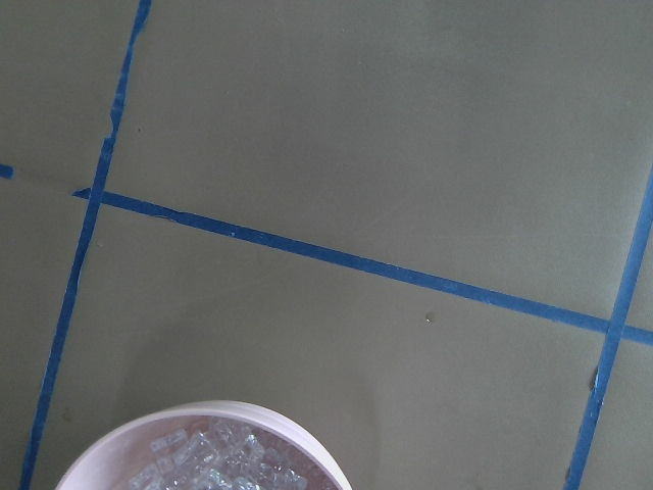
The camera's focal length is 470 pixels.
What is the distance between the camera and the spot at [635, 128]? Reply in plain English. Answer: I'd say 0.338 metres.
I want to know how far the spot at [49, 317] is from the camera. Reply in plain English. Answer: Approximately 0.372 metres.
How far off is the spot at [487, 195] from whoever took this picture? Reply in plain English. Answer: 0.346 metres, roughly.
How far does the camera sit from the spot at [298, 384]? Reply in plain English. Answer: Depth: 0.357 metres.
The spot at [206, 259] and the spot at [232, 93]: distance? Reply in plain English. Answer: About 0.129 metres, straight-line.
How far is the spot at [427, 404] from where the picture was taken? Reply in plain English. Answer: That's 0.350 metres.
